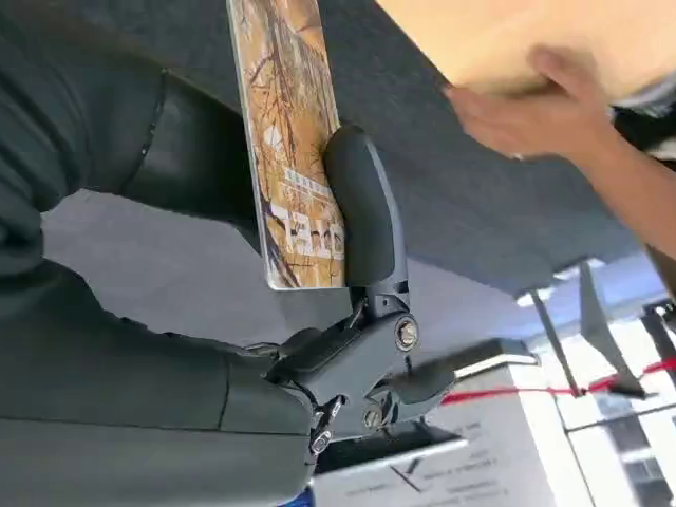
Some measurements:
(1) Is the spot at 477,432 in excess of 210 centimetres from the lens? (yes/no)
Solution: yes
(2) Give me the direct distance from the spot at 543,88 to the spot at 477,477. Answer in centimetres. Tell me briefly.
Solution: About 509.2 centimetres.
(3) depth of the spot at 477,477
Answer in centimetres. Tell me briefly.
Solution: Looks like 467.4 centimetres.
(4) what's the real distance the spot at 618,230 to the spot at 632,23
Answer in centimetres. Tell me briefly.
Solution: Roughly 282.1 centimetres in a straight line.
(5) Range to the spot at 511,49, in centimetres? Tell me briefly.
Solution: Roughly 38.9 centimetres from the viewpoint.
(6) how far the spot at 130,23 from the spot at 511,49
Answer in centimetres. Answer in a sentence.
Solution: The distance is about 105.0 centimetres.
